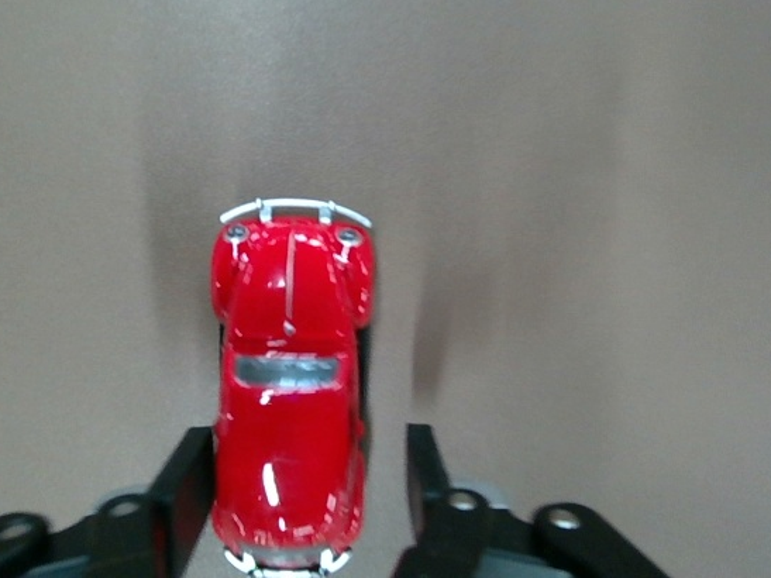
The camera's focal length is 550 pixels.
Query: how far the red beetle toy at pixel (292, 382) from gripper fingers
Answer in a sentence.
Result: The gap from the gripper tips to the red beetle toy at pixel (292, 382) is around 4.3 cm.
